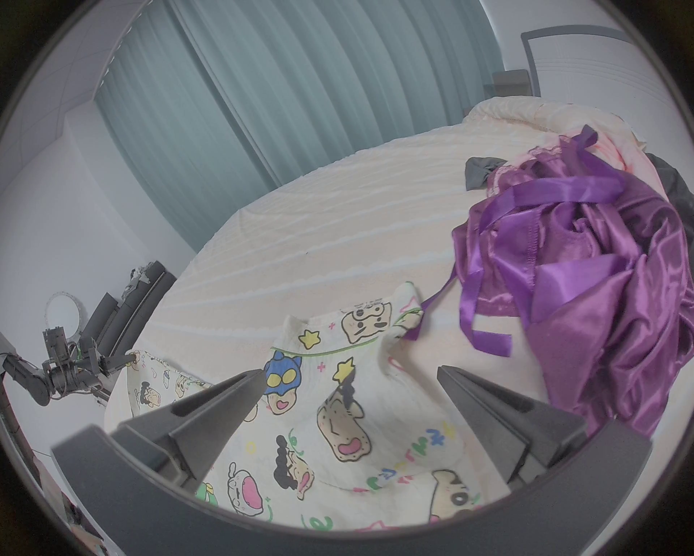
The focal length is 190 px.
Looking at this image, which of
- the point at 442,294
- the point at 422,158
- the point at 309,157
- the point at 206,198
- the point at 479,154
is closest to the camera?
the point at 442,294

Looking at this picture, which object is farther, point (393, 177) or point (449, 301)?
point (393, 177)

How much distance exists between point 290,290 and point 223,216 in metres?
1.74

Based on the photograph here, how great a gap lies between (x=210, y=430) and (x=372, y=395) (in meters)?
0.09

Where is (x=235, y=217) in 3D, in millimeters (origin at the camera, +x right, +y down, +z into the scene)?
(-658, -359, 985)

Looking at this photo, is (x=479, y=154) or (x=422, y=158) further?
(x=422, y=158)

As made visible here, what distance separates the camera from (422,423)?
8.5cm

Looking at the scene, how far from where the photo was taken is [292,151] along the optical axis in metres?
1.09

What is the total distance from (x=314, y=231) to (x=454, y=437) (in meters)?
0.36

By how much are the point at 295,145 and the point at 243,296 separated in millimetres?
1192

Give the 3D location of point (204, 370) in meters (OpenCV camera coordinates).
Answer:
(-0.210, 0.136, 0.218)

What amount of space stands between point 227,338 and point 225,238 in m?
0.66

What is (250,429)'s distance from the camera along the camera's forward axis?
13.4 cm

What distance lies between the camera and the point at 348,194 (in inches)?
16.90

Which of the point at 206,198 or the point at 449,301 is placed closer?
the point at 449,301

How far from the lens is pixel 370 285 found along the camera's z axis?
20.5 centimetres

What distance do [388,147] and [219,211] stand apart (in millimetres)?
1562

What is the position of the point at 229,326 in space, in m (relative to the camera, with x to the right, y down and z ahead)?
(-0.188, 0.077, 0.267)

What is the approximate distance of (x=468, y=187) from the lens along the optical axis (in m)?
0.25

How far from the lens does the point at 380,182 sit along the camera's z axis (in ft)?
1.33

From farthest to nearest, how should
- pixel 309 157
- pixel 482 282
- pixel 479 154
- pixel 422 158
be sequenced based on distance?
pixel 309 157 → pixel 422 158 → pixel 479 154 → pixel 482 282

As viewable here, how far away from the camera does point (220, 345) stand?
0.24m

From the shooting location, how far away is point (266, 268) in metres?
0.34
